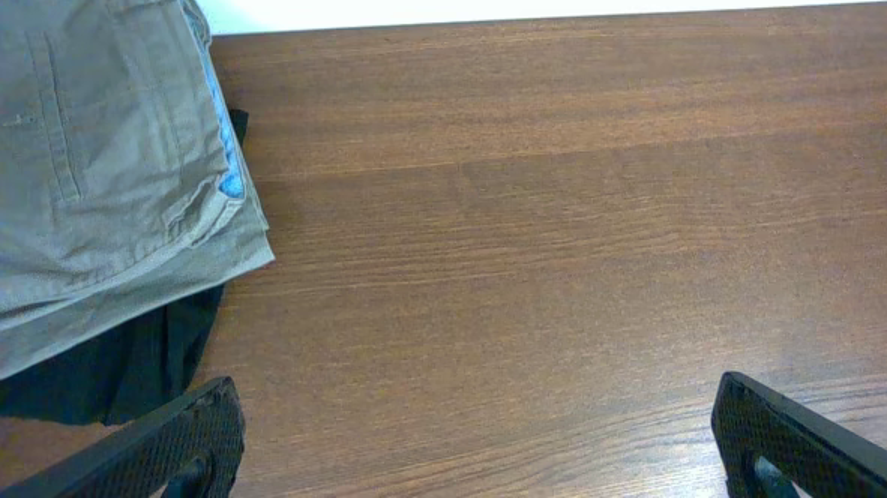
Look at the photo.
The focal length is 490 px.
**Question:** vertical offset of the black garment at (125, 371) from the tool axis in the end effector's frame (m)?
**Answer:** 0.169 down

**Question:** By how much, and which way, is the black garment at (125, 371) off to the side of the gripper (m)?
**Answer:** 0.254 left

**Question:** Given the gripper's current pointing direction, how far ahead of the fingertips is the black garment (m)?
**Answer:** 0.192

